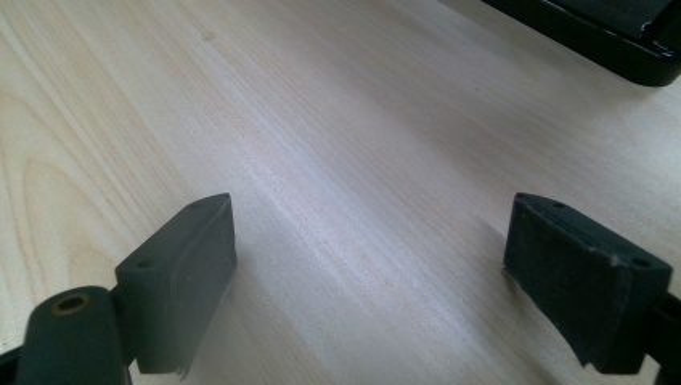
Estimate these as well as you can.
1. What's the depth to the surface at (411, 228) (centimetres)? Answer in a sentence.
The surface at (411, 228) lies at roughly 10.8 centimeters from the camera.
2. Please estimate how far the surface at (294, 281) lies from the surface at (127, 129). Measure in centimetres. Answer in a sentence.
In the real scene, the surface at (294, 281) and the surface at (127, 129) are separated by 8.6 centimeters, point to point.
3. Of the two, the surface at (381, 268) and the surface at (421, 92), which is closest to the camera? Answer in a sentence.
Of the surface at (381, 268) and the surface at (421, 92), nearest the camera position is the surface at (381, 268).
